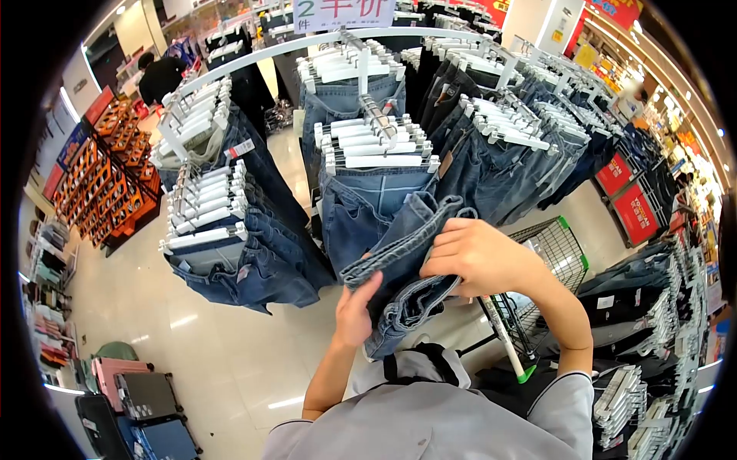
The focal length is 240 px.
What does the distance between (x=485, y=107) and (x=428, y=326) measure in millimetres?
1493

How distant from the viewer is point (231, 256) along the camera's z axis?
605 mm

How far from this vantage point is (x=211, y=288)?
2.061 feet

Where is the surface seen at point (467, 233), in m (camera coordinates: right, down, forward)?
(0.097, -0.014, 0.247)

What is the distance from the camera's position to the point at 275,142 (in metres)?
2.212

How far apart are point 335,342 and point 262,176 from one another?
62.7 centimetres

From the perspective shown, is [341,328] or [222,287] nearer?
[341,328]

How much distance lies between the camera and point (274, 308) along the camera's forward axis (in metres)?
1.543

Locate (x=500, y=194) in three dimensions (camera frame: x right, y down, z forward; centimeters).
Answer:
(62.0, -26.4, 107.9)

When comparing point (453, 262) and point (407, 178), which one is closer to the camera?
point (453, 262)

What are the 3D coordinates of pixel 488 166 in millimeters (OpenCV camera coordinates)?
(493, -358, 938)

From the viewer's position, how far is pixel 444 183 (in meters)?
1.033

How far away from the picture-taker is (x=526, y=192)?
4.183 feet

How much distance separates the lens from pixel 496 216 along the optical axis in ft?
5.267

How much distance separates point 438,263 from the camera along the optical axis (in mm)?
250

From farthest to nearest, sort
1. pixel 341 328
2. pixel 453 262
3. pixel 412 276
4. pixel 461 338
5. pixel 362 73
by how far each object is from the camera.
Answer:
pixel 461 338 > pixel 362 73 > pixel 412 276 > pixel 341 328 > pixel 453 262

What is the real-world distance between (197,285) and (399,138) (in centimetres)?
76.7

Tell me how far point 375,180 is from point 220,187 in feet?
1.477

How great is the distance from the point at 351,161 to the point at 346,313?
1.436ft

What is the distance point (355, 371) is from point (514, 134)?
3.128 feet

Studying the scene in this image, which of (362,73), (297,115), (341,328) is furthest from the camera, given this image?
(297,115)

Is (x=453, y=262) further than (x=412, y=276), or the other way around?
(x=412, y=276)

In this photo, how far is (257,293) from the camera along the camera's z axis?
2.368 feet
